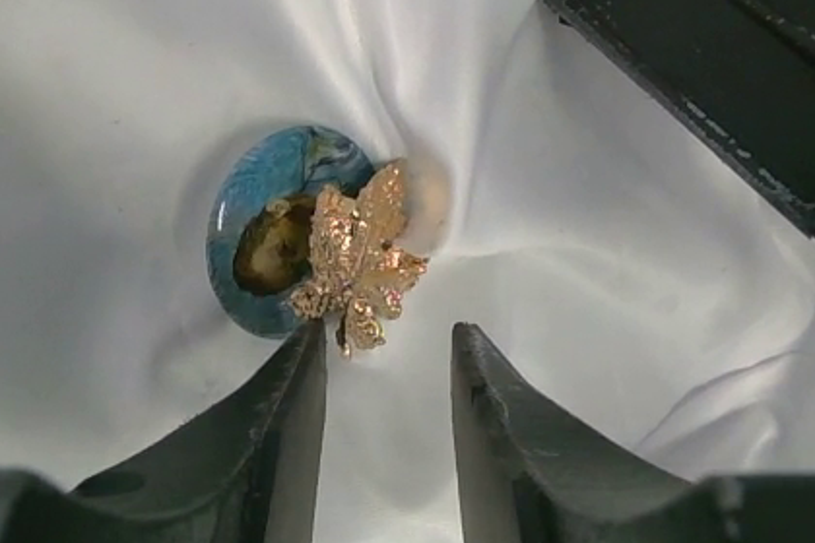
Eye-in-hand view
Query: Should you shift left or right to be lined up with the garment seen at column 20, row 94?
Result: left
Query: distance from camera to the garment seen at column 20, row 94? Measure in m. Digits only.
Result: 0.127
